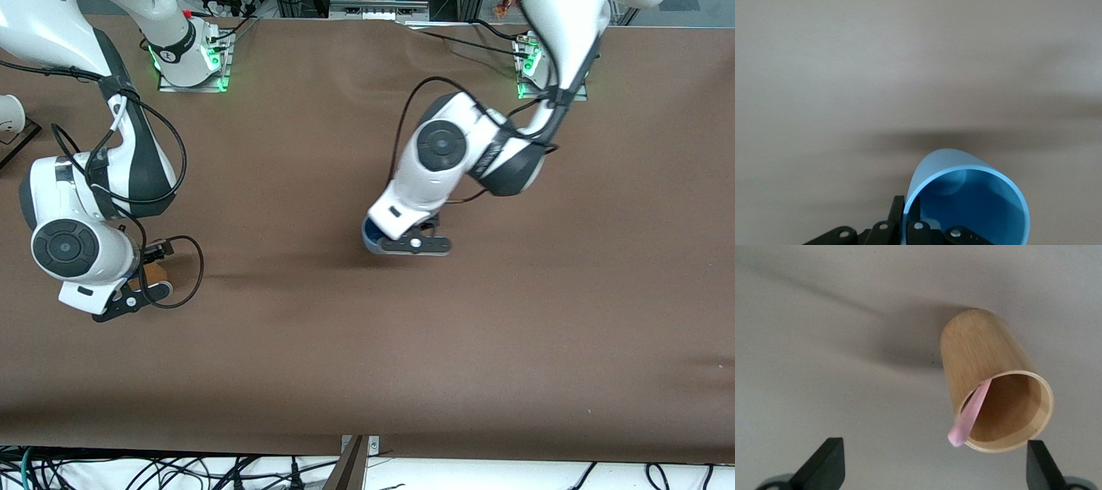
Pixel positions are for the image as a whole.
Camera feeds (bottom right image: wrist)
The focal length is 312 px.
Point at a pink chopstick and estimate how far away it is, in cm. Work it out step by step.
Position in the image: (972, 417)
Endpoints: (953, 445), (988, 379)
Apparent size = √((988 − 953)² + (445 − 379)²) = 75 px
Real size ≈ 5.6 cm
Depth = focal length × real size ÷ apparent size = 312 × 5.6 ÷ 75 = 23.3 cm
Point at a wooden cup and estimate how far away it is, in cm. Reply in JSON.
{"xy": [980, 356], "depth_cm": 25.8}
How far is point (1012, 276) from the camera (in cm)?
32.9
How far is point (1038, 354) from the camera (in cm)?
37.8
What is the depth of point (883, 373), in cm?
35.5
